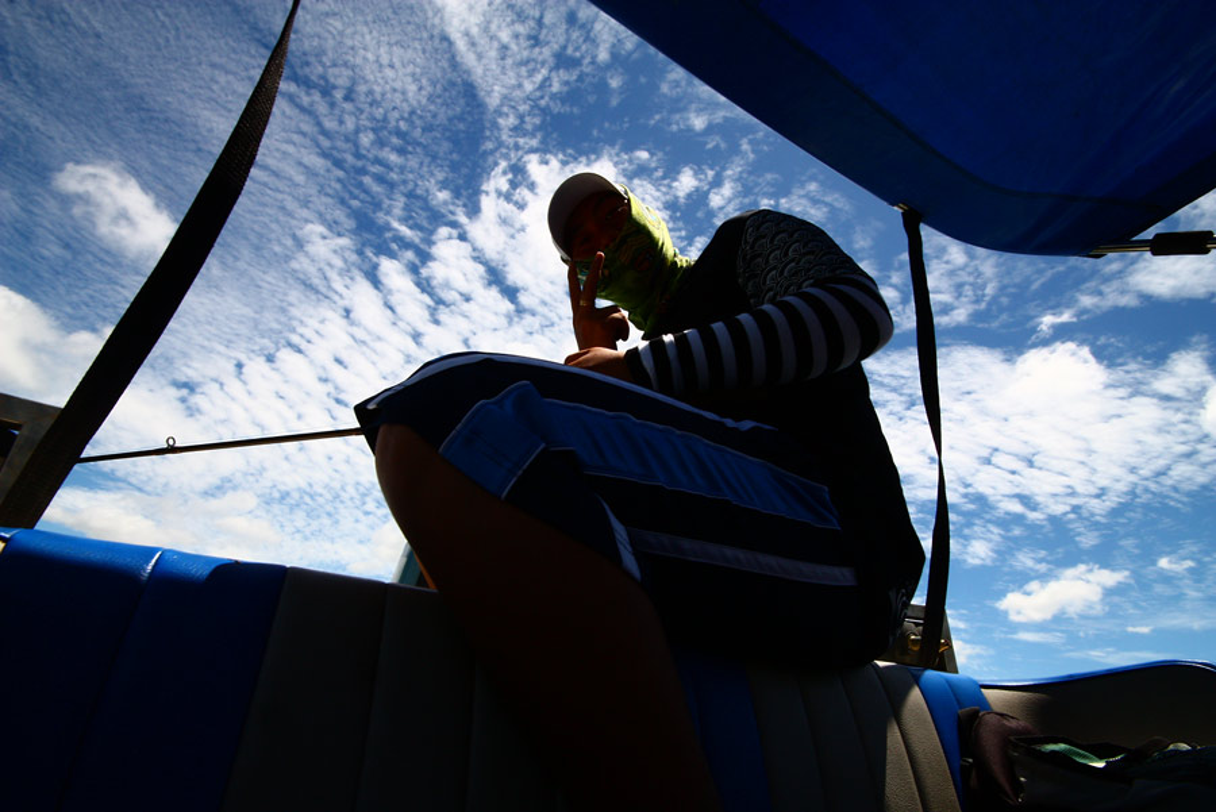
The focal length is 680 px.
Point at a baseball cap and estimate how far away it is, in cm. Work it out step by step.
Location: (572, 201)
Edge pixels: (549, 234), (599, 174)
Size in pixels = √((599 − 549)² + (234 − 174)²) = 78 px
Physical size ≈ 13.4 cm
Distance = focal length × physical size / size in pixels = 680 × 13.4 / 78 = 116.8 cm
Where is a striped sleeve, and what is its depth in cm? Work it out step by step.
Location: (772, 341)
Edge pixels: (634, 376), (888, 311)
Size in pixels = √((888 − 634)² + (376 − 311)²) = 262 px
Physical size ≈ 27.7 cm
Distance = focal length × physical size / size in pixels = 680 × 27.7 / 262 = 71.9 cm
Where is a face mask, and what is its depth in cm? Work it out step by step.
Location: (639, 265)
Edge pixels: (632, 322), (647, 206)
Size in pixels = √((647 − 632)² + (322 − 206)²) = 117 px
Physical size ≈ 19.9 cm
Distance = focal length × physical size / size in pixels = 680 × 19.9 / 117 = 115.7 cm
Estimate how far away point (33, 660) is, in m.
0.493
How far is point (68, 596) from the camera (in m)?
0.517
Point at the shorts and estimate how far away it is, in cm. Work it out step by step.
Location: (651, 495)
Edge pixels: (416, 373), (870, 637)
Size in pixels = √((870 − 416)² + (637 − 373)²) = 525 px
Physical size ≈ 47.1 cm
Distance = focal length × physical size / size in pixels = 680 × 47.1 / 525 = 61.0 cm
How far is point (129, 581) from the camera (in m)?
0.538
